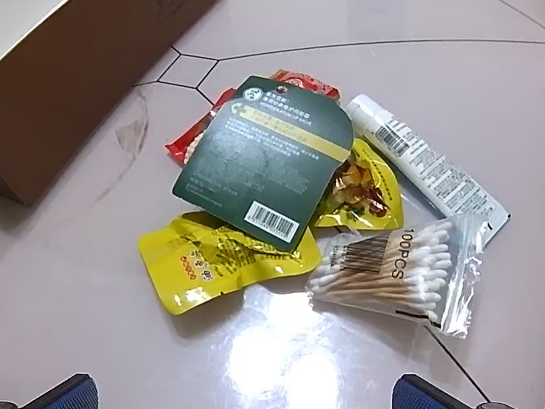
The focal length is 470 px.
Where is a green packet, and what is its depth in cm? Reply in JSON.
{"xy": [260, 168], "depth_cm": 29.8}
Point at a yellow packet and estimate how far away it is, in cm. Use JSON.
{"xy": [364, 193], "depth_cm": 30.5}
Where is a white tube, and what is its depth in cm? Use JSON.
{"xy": [451, 191], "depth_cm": 29.8}
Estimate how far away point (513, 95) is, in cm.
35.4
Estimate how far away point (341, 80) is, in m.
0.38
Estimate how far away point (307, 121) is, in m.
0.30
